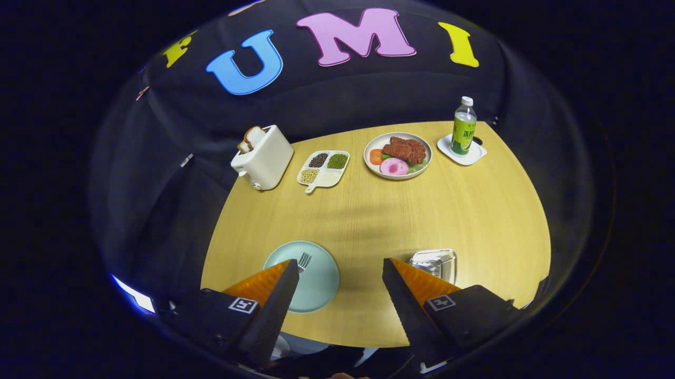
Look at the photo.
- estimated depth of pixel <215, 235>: 531 millimeters
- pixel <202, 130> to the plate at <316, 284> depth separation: 335 millimeters
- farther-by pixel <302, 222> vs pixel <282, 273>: 343 millimeters
